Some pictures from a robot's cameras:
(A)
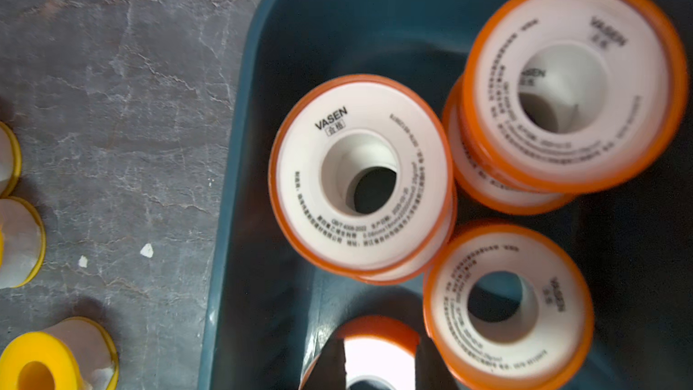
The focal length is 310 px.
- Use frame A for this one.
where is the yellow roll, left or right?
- Left.
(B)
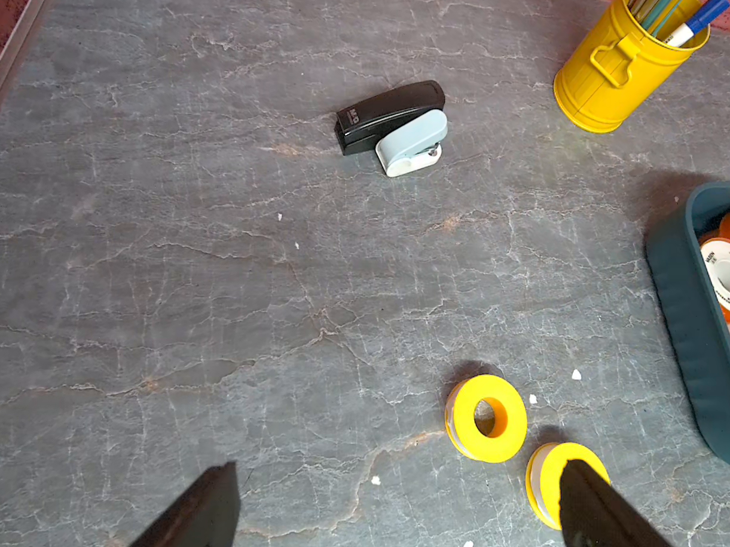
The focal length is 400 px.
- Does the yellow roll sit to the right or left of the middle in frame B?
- Right.
